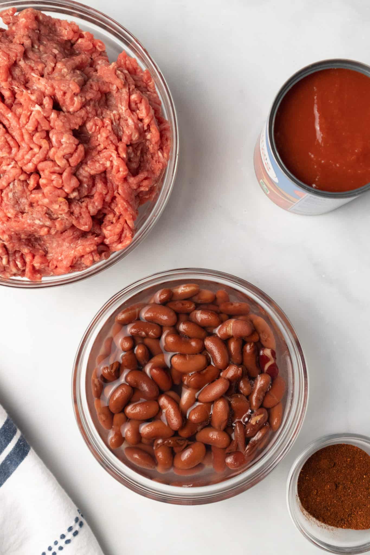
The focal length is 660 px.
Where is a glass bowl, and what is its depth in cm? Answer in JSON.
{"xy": [287, 368], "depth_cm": 39.1}
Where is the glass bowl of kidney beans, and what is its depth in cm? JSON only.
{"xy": [189, 385], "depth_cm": 37.0}
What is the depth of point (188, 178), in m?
0.41
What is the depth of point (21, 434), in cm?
41.1
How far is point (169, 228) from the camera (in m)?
0.41
